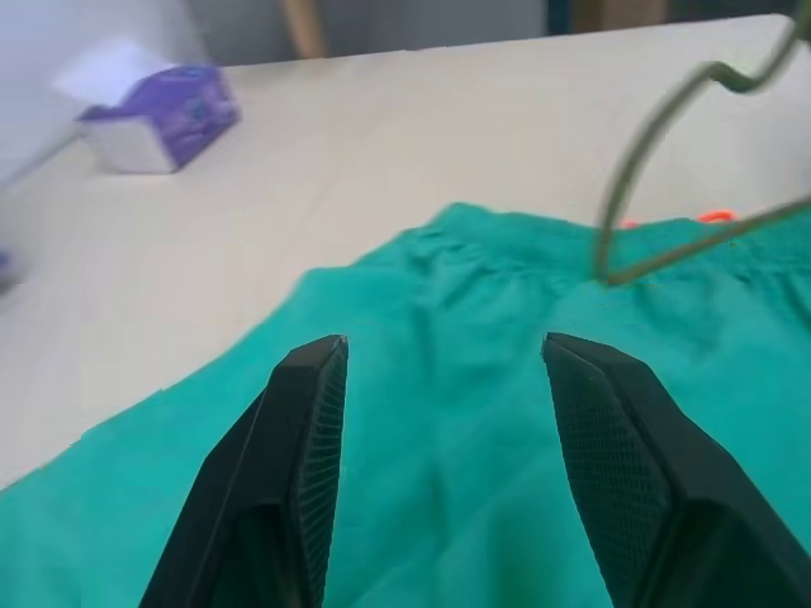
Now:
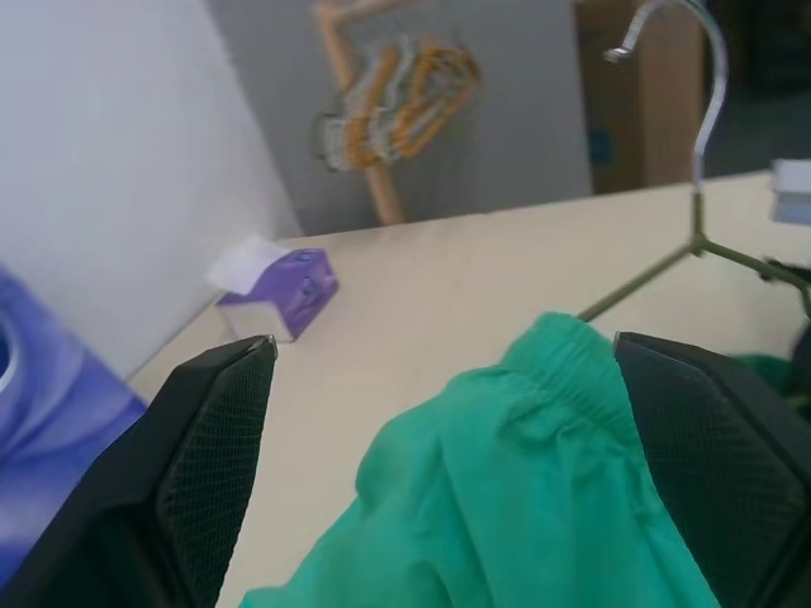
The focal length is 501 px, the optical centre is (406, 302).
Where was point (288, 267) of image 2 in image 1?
[170, 82]
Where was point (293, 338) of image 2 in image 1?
[177, 167]
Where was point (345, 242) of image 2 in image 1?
[254, 74]
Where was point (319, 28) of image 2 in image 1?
out of view
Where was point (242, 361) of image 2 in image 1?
on the gripper
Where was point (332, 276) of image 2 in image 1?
[229, 102]
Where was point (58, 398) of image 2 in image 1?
out of view
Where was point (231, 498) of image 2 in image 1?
on the gripper
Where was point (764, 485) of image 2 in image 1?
on the gripper
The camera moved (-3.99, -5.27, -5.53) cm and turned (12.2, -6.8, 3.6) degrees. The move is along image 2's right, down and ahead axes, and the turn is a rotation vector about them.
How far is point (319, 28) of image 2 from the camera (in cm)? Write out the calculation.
Same point in image 1: out of view, so can't triangulate
Depth: about 65.9 cm
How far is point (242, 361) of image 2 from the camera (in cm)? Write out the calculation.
Same point in image 1: it moves with the camera, so can't triangulate
Depth: about 8.6 cm
